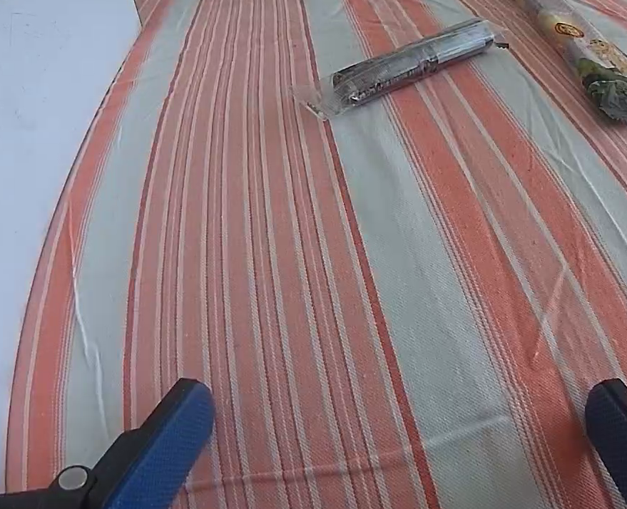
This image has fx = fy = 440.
Q: How much distance separates the camera from the spot at pixel <212, 492> (cm)? Roughly is fine.
A: 10
Q: Along the viewing direction, how far away is the spot at pixel <409, 329> (cm)? Roughly is fine.
A: 12
Q: Identify the one closer to the camera: the spot at pixel <262, 26> or the spot at pixel <179, 310>.
A: spot at pixel <179, 310>
Q: What's the depth to the spot at pixel <405, 465> (cm)? Roughly is fine.
A: 10
Q: How much more distant than the spot at pixel <577, 371> is the spot at pixel <507, 95> (cm)? Roughly is fine.
A: 8
Q: How much distance lies between the spot at pixel <577, 371> and the spot at pixel <212, 492>, point to point (cm)? Roughly is fine.
A: 11
Q: Q: distance between the spot at pixel <405, 465> and the spot at pixel <507, 95> (cm)? Roughly is fine.
A: 17
